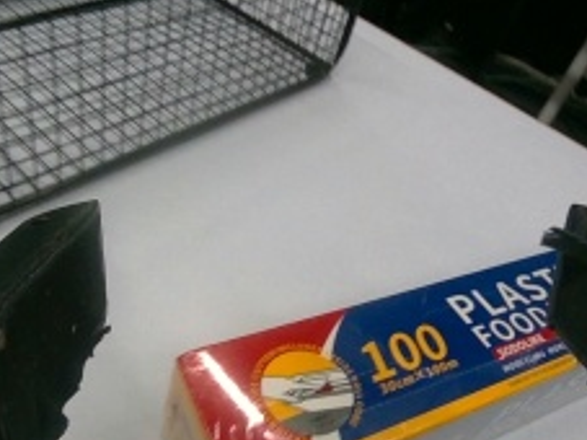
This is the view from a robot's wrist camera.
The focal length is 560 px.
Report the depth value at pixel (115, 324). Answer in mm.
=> Close to 243 millimeters.
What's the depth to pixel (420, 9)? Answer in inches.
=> Estimated at 76.1 inches.
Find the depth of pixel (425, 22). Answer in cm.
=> 195.0 centimeters, roughly.
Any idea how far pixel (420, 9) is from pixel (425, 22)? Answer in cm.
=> Roughly 4.8 centimeters.
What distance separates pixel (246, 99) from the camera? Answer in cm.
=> The depth is 39.2 centimeters.
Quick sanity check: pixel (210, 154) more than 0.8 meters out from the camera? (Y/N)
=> N
